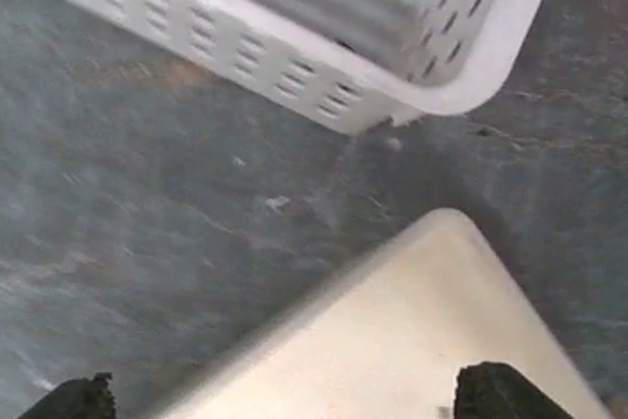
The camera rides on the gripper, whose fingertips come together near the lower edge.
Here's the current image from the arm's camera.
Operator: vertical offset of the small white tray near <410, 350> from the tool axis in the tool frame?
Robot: down by 6 cm
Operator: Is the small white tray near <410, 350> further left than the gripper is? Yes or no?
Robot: no
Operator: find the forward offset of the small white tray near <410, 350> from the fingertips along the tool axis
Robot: 8 cm
